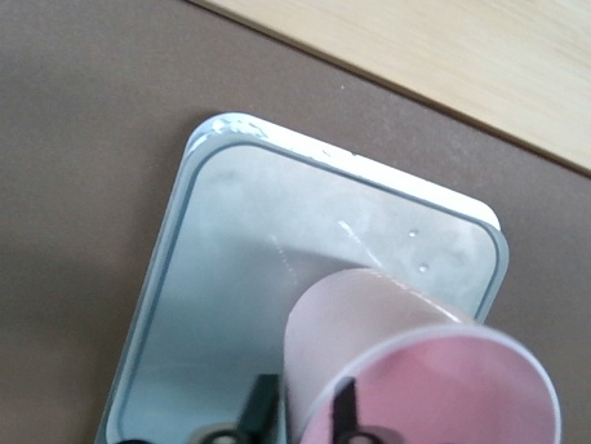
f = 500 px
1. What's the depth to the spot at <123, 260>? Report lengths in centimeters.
approx. 22.5 cm
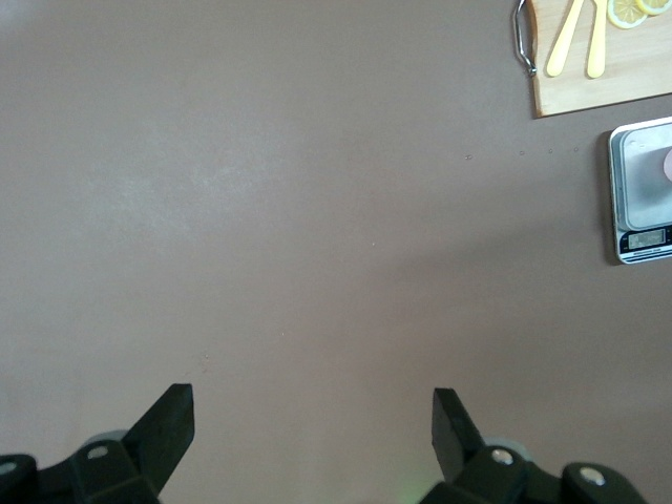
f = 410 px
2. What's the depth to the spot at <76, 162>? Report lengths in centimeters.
approx. 59.2 cm
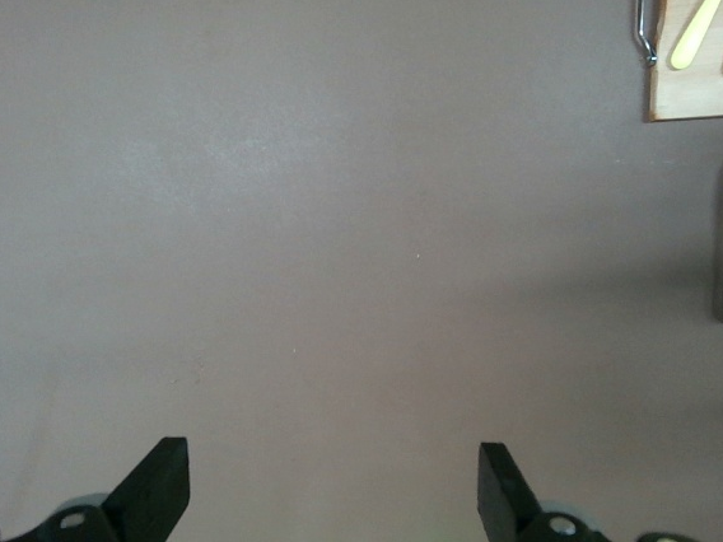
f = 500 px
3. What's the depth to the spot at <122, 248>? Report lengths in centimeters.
approx. 62.9 cm
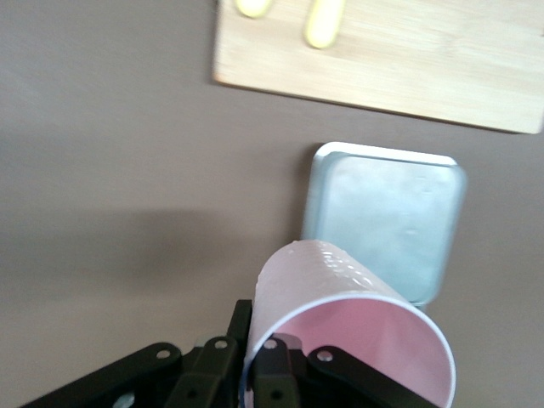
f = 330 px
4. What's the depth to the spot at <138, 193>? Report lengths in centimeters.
approx. 28.3 cm
